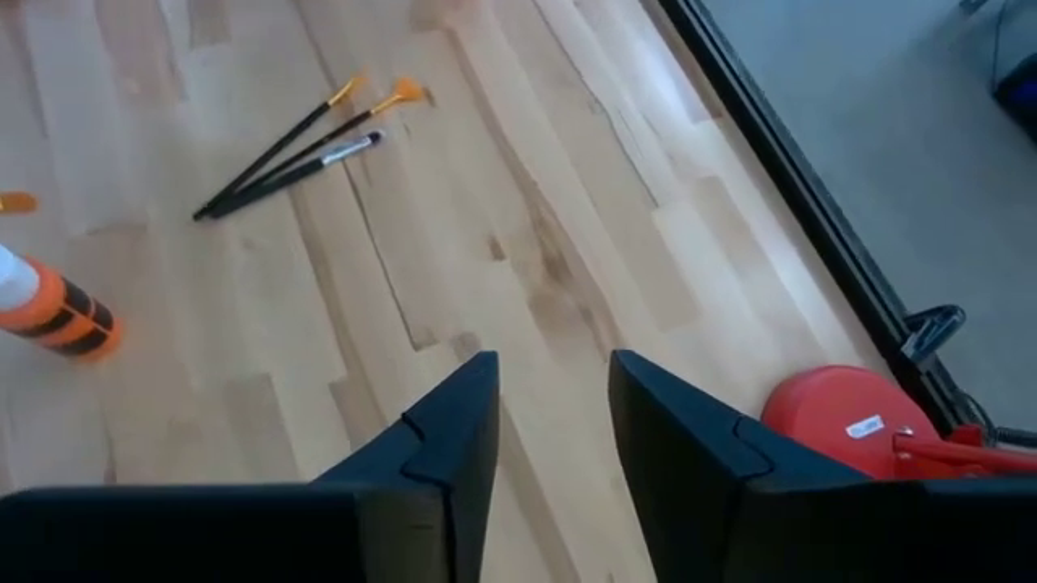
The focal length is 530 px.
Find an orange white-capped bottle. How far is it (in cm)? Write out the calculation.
Pixel: (52, 314)
Edges: (38, 342), (65, 280)
Size in the image = √((65 - 38)² + (342 - 280)²) = 68 px
Physical size ≈ 3.5 cm
Depth = focal length × physical size / size in the image = 530 × 3.5 / 68 = 27.3 cm
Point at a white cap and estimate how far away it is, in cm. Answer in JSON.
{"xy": [23, 284], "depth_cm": 23.5}
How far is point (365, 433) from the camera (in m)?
0.325
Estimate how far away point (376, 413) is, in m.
0.331
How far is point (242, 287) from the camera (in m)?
0.341
